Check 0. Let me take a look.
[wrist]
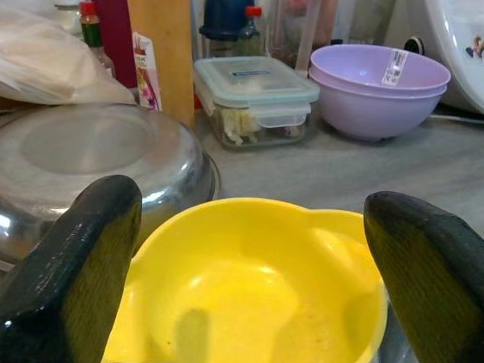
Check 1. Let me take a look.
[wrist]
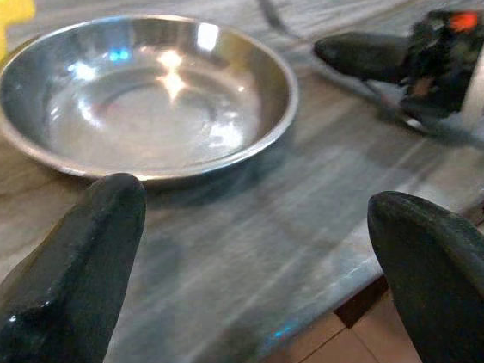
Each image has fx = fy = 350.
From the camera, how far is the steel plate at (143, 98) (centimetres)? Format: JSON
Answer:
{"answer_cm": 20.9}
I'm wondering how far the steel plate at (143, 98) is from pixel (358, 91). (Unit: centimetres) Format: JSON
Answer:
{"answer_cm": 14.7}
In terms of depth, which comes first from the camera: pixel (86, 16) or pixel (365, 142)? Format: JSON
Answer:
{"answer": "pixel (365, 142)"}
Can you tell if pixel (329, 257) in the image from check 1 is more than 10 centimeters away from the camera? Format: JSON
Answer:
{"answer": true}
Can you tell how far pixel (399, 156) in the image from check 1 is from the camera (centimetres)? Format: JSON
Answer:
{"answer_cm": 20.5}
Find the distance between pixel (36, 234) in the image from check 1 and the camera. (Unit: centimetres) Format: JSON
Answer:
{"answer_cm": 14.1}
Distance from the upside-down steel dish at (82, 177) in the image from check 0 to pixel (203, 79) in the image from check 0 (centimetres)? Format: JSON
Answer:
{"answer_cm": 19.2}
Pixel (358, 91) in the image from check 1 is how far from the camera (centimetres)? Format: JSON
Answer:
{"answer_cm": 24.7}
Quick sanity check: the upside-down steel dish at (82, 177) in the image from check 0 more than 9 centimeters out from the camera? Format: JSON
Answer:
{"answer": true}
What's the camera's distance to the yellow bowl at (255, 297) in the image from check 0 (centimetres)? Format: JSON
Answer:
{"answer_cm": 18.4}
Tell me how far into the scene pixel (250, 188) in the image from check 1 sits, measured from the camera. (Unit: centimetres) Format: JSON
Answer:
{"answer_cm": 17.3}
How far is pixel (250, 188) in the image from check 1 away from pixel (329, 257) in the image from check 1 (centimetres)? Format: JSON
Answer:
{"answer_cm": 4.9}
